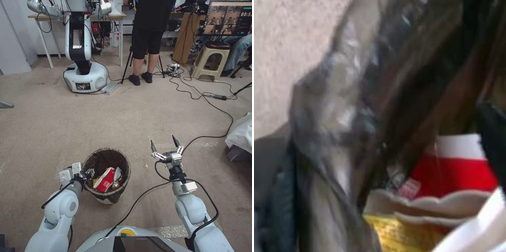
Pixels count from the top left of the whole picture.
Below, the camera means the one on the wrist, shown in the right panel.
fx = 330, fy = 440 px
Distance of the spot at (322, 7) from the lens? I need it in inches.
I'd say 15.1 inches.
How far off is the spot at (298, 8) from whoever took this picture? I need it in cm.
It's roughly 37.7 centimetres from the lens.
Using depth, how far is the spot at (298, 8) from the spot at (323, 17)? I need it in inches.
Just about 1.2 inches.
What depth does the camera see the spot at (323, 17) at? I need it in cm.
It's 37.9 centimetres away.
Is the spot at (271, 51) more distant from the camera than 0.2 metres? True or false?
true
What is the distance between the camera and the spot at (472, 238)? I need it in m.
Roughly 0.226 metres from the viewpoint.
